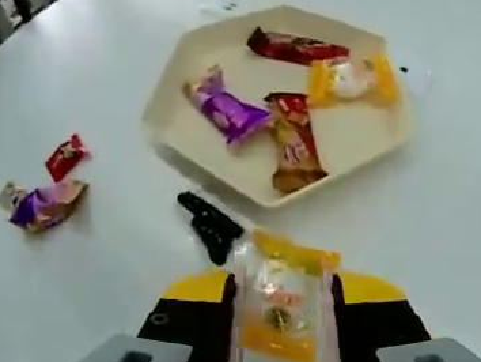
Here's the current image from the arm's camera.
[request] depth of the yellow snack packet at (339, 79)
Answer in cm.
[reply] 22.4 cm
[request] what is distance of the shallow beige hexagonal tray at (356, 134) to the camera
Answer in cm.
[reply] 21.1 cm
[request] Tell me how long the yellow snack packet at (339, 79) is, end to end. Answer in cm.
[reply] 7.2 cm
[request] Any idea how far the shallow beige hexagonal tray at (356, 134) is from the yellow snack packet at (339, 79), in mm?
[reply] 47 mm
